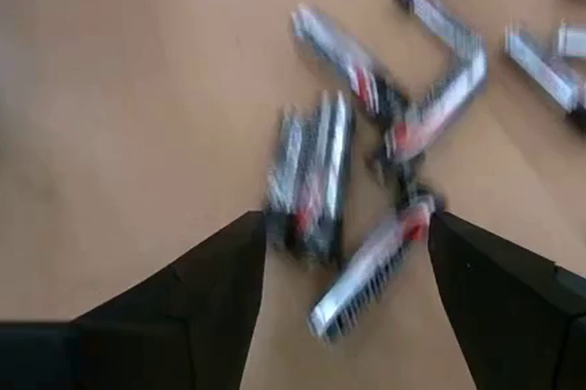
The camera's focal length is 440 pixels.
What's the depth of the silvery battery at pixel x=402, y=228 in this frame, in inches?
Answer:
4.7
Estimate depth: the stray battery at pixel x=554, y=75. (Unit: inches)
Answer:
5.2
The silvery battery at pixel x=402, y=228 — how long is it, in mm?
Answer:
49
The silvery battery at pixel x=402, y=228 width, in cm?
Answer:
1.1
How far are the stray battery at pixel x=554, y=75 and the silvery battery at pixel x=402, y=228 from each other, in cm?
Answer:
6.8
